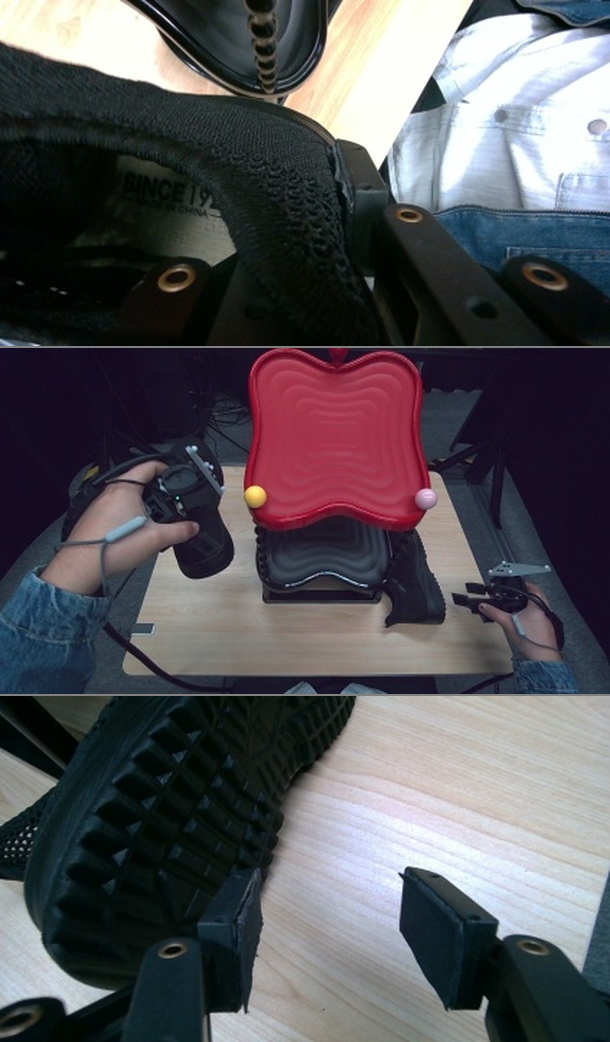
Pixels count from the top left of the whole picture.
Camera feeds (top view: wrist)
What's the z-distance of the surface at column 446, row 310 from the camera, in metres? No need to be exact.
about 0.05 metres

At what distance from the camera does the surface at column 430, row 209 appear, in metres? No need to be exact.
about 0.48 metres

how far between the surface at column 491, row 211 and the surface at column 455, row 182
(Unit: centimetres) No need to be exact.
about 6 centimetres

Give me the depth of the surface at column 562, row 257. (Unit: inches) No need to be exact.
about 13 inches

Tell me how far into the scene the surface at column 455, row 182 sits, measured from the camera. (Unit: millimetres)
about 435 millimetres

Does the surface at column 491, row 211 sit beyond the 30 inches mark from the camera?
no

